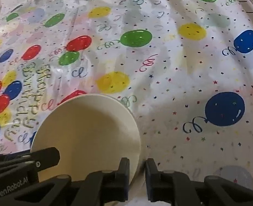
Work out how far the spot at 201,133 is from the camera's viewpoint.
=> ~0.223 m.
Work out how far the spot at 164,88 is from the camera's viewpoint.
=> ~0.264 m.
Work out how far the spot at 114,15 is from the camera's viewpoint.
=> ~0.371 m.
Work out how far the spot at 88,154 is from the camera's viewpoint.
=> ~0.184 m.
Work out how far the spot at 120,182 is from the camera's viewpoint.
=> ~0.096 m.
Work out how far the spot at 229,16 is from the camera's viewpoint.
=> ~0.298 m.
